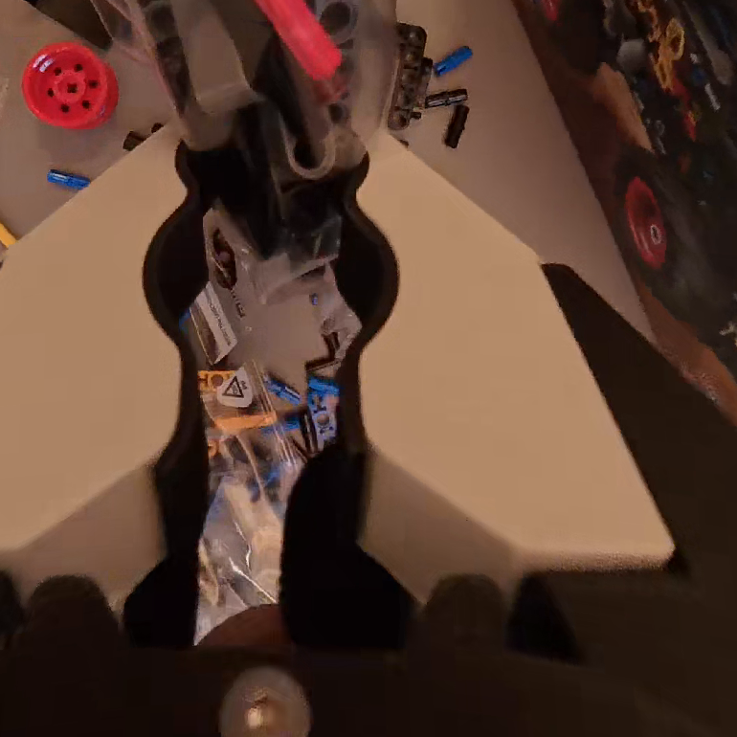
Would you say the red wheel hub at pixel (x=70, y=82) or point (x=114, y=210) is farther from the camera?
The red wheel hub at pixel (x=70, y=82)

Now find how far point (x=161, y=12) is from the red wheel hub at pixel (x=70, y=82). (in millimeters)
196 mm

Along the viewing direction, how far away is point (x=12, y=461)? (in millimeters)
70 mm

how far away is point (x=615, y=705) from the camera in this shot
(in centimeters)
5.9 cm

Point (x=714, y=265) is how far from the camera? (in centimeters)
23.8 cm

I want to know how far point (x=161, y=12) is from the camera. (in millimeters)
89 mm

